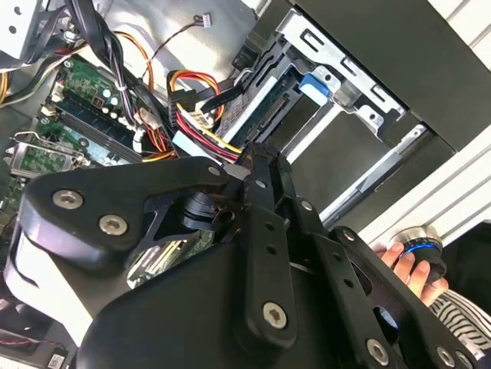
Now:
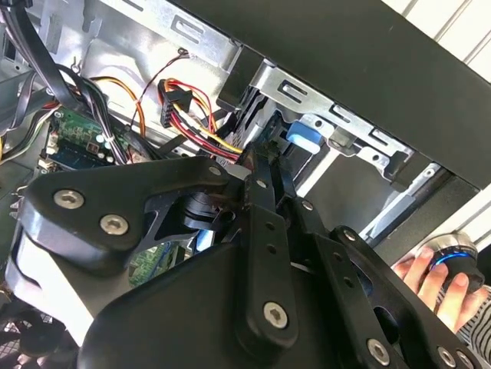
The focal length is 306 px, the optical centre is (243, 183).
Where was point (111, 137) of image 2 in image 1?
[123, 87]
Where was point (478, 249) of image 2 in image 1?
[443, 244]
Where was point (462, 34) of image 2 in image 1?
hidden
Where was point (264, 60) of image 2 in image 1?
[292, 8]
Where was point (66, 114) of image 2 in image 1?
[75, 64]
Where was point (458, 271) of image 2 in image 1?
[422, 259]
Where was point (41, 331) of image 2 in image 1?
hidden
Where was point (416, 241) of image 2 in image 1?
[399, 196]
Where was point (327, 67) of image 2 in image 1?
[345, 20]
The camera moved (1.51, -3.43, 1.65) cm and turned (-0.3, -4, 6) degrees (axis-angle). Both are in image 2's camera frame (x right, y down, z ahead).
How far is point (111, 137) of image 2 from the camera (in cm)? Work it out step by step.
Same point in image 1: (123, 87)
Lens distortion: small
Corrected for the turn = (123, 87) rotated by (0.3, 4, -6) degrees = (138, 99)
Shift in y = 99 − 137 = -38 px
Pixels from centre = 99 − 183 = -84 px
Depth = (focal length × move down − pixels from centre × move ahead) ÷ shift = (306 × (-3.43) − (-84) × 1.65) ÷ (-38) = (-1049.58 − (-138.6)) ÷ (-38) = -910.98 ÷ (-38) = 24.0 cm
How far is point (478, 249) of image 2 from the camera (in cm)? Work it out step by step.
Same point in image 1: (443, 244)
Lens distortion: small
Corrected for the turn = (443, 244) rotated by (0.3, 4, -6) degrees = (480, 222)
Shift in y = 222 − 249 = -27 px
Pixels from centre = 222 − 183 = 39 px
Depth = (focal length × move down − pixels from centre × move ahead) ÷ shift = (306 × (-3.43) − 39 × 1.65) ÷ (-27) = (-1049.58 − 64.35) ÷ (-27) = -1113.93 ÷ (-27) = 41.3 cm
